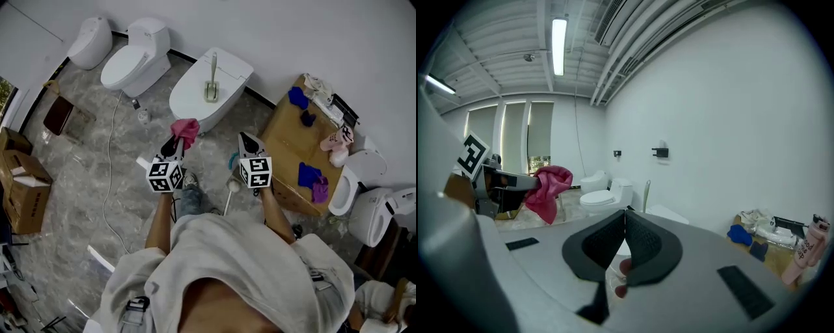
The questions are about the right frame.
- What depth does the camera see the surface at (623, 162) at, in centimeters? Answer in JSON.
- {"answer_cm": 189.8}
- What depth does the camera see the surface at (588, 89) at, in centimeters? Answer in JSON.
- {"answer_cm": 223.4}
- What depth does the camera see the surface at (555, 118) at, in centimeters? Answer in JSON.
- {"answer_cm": 218.3}
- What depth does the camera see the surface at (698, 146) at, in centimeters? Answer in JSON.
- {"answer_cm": 71.9}
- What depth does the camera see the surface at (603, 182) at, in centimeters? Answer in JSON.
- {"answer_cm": 218.3}
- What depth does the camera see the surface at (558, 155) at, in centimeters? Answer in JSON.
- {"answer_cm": 232.7}
